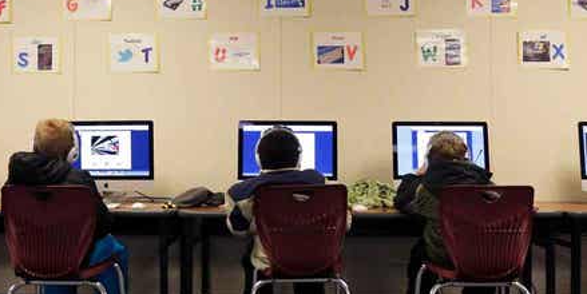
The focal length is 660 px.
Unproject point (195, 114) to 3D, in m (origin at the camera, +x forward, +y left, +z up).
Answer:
(3.63, 0.54, 0.18)

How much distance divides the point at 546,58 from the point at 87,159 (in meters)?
2.52

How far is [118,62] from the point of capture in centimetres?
361

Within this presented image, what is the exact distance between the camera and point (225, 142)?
363 centimetres

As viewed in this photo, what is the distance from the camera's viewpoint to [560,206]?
10.8ft

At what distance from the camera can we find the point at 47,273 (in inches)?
96.2

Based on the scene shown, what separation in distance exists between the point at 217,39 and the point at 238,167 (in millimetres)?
779

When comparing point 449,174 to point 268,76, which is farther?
point 268,76

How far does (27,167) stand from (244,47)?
4.73 feet

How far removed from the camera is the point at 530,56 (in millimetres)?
3678

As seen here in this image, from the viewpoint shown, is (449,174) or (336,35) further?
(336,35)

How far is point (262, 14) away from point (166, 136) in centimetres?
87

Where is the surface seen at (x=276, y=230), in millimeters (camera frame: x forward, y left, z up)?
(2465, 66, -311)

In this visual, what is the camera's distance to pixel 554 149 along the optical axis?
3.68 m

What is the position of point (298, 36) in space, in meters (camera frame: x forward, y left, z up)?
(3.64, -0.03, 0.61)

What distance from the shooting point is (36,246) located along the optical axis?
94.7 inches

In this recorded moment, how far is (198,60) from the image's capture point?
143 inches

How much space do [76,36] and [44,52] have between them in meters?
0.20

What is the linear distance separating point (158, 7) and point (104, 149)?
2.83 feet

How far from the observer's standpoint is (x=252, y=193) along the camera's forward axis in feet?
8.55

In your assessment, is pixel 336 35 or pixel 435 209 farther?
pixel 336 35
